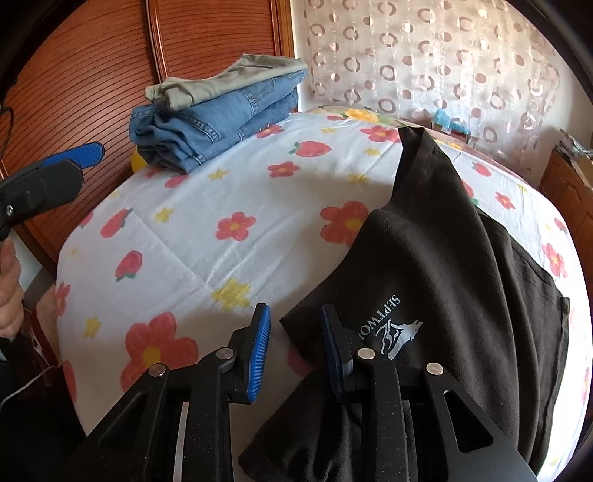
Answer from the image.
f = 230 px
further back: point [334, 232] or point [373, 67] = point [373, 67]
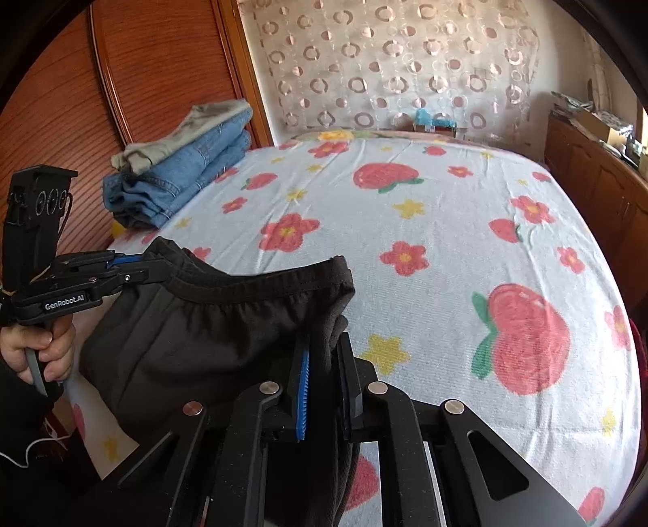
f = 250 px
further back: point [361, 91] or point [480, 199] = point [361, 91]
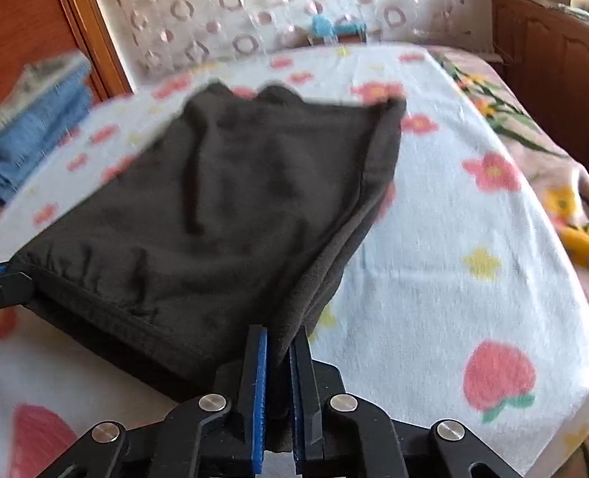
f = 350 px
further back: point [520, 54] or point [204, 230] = point [520, 54]
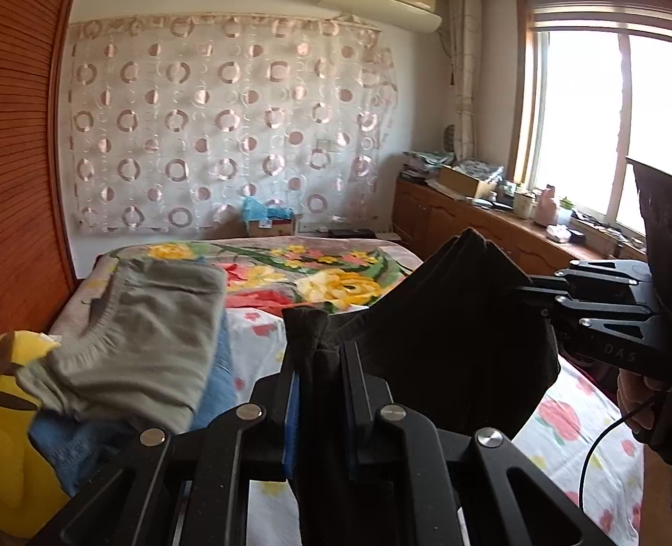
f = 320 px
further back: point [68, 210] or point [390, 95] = point [390, 95]
